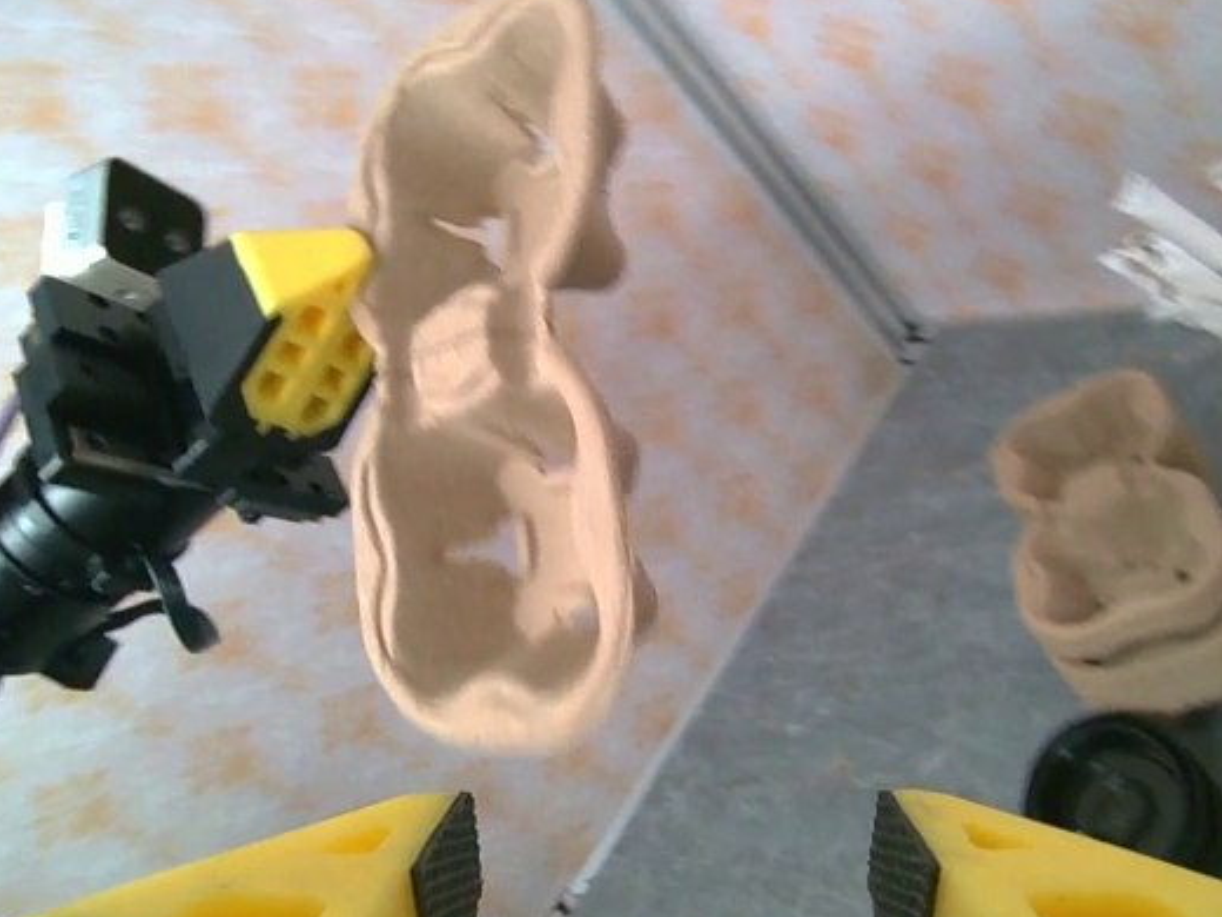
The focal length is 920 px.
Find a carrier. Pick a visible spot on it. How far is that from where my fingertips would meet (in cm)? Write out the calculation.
Where the fingertips would meet: at (673, 831), depth ≈ 9.3 cm
Carrier: at (497, 379), depth ≈ 24.4 cm
Forward = object depth − fingertip depth = 24.4 − 9.3 = 15.1 cm
Right of the fingertips ≈ -4.6 cm
Down from the fingertips ≈ -6.3 cm
Total distance = √(forward² + right² + down²) = √(15.1² + (-4.6)² + (-6.3)²) = 17.0 cm
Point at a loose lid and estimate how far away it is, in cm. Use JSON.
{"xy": [1126, 793], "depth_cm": 45.5}
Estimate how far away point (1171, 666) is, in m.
0.439
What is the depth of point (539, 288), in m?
0.236
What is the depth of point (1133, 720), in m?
0.453
